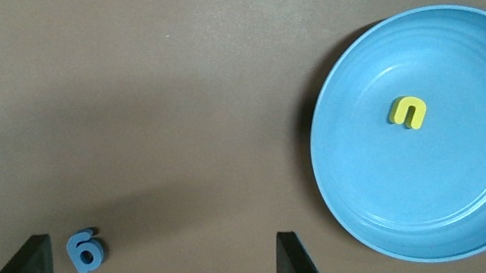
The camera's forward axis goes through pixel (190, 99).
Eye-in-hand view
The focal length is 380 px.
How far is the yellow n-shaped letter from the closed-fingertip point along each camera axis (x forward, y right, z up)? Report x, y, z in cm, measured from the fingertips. (13.6, 18.5, 5.3)
